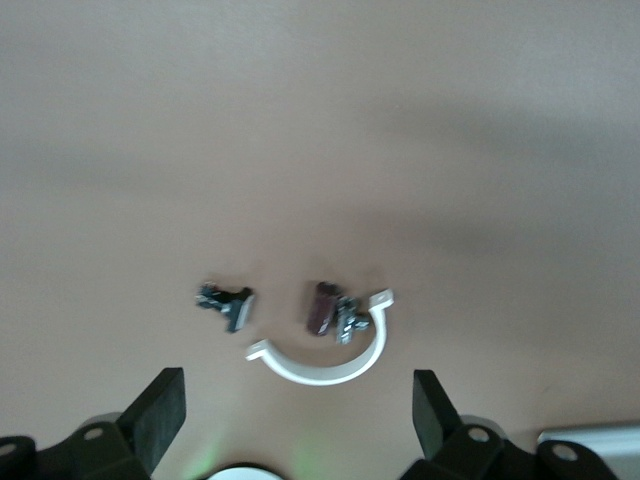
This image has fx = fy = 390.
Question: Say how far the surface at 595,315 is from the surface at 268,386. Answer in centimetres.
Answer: 42.8

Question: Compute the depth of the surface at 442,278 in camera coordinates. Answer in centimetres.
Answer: 45.5

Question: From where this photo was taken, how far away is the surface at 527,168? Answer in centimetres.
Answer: 39.7

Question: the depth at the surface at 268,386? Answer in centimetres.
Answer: 53.9

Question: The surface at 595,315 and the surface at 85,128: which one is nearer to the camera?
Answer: surface at 85,128

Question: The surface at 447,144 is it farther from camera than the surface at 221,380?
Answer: No.

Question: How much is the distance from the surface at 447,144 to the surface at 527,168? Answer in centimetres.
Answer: 8.8

